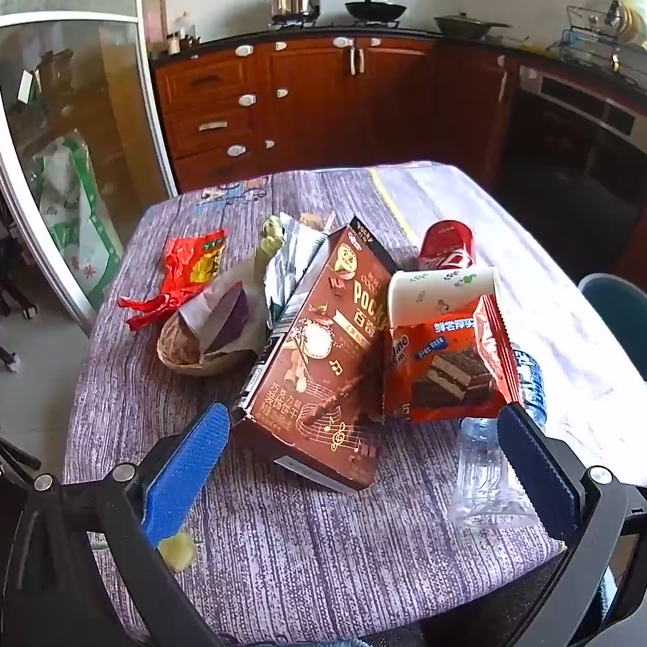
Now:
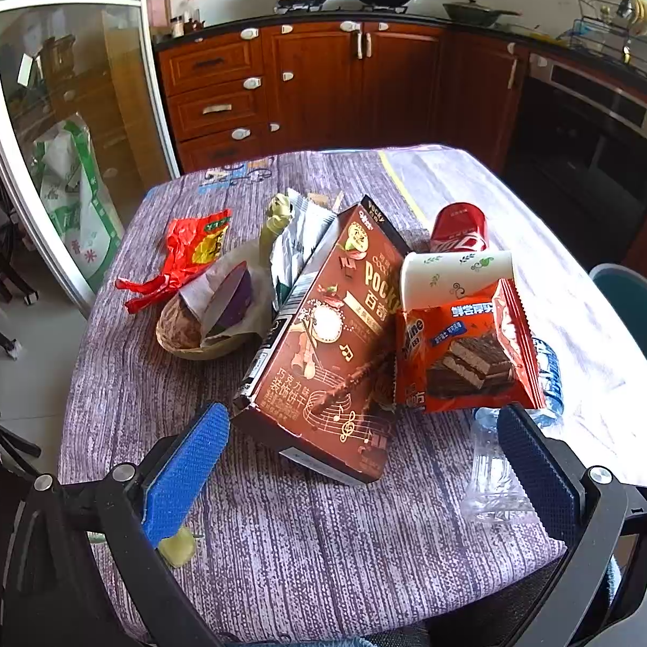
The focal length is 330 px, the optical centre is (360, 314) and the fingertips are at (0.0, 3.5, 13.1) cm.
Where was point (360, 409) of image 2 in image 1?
[350, 420]
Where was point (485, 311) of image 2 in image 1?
[466, 326]
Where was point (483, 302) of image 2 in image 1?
[464, 318]
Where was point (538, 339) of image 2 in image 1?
[520, 351]
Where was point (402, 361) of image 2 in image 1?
[390, 374]
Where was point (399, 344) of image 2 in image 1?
[387, 359]
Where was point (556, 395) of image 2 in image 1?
[539, 404]
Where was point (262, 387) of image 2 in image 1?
[257, 400]
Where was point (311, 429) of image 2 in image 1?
[303, 439]
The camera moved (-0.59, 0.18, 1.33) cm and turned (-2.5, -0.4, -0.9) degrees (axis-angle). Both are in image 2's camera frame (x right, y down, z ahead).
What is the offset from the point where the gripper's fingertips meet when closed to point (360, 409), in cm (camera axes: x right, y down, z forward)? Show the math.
Same point in image 1: (350, 420)
Lens distortion: small
With the camera's turn undone = (350, 420) rotated by (2.5, 0.4, 0.9) degrees = (351, 404)
Disparity in x = 351 - 360 = -9 px, too small to triangulate
Depth ≈ 19.1 cm
Right of the camera = (x - centre x) × depth / focal length = (360 - 360) × 19.1 / 330 = 0.0 cm
Down from the camera = (y - centre y) × depth / focal length = (409 - 314) × 19.1 / 330 = 5.5 cm
Offset = (right, down, depth) - fingertips = (0.0, 5.5, 19.1) - (0.0, 3.5, 13.1) = (0.0, 2.0, 6.0) cm
Between the fingers? no
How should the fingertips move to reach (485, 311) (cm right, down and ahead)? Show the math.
Same point in image 1: (466, 326)
Lens distortion: too large to triangulate
Depth ≈ 18.2 cm
Right of the camera ≈ 7.3 cm
Down from the camera ≈ -0.2 cm
Offset = (right, down, depth) - fingertips = (7.3, -0.2, 18.2) - (0.0, 3.5, 13.1) = (7.3, -3.7, 5.1) cm
Between the fingers? no
